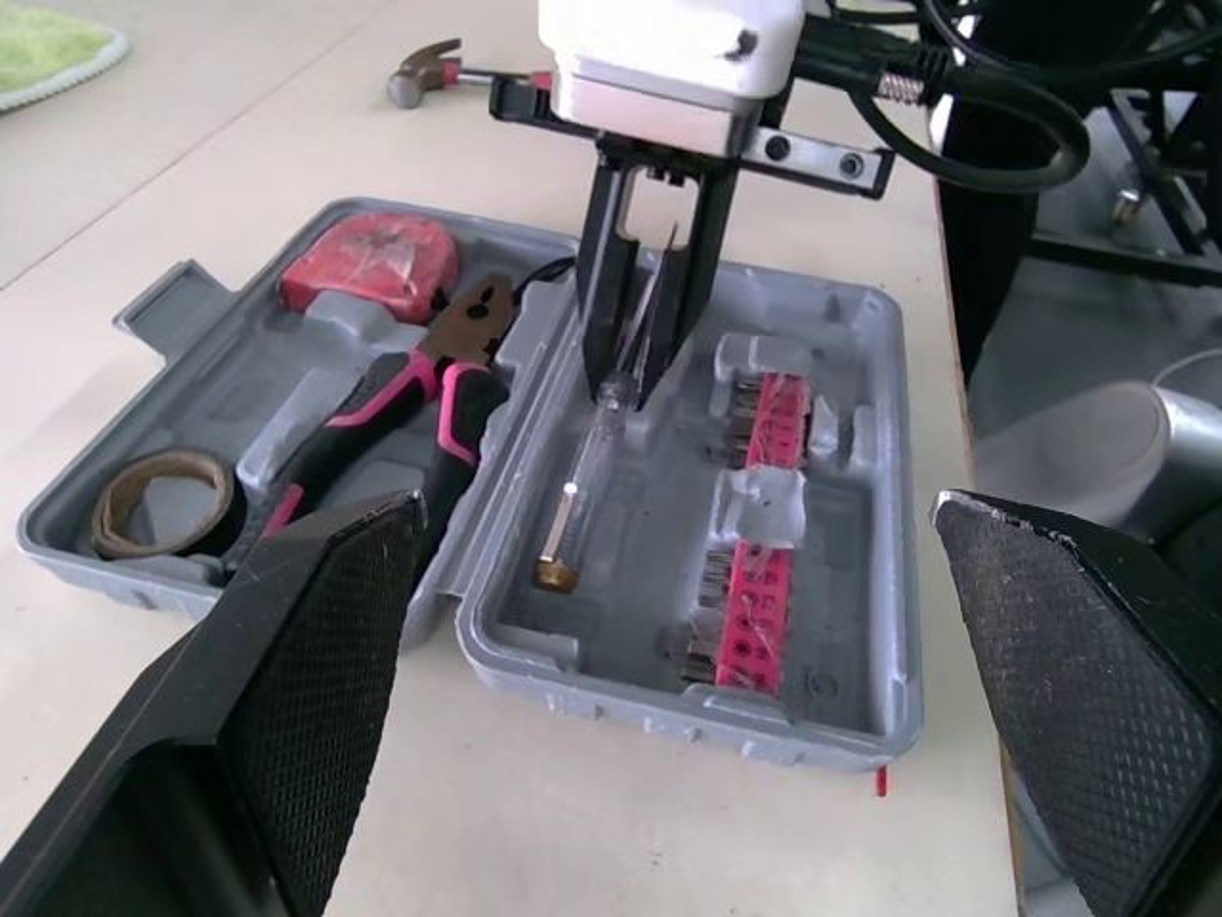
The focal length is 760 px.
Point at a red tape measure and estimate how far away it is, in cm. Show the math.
Position in the image: (373, 262)
Opposite edges: (298, 256), (458, 274)
Size in the image = √((458 − 298)² + (274 − 256)²) = 161 px
Actual size ≈ 6.3 cm
Depth = focal length × actual size / size in the image = 760 × 6.3 / 161 = 29.7 cm
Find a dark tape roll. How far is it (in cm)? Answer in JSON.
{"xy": [161, 501], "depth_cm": 22.7}
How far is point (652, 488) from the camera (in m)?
0.245
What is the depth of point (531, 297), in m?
0.294
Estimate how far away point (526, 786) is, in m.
0.186
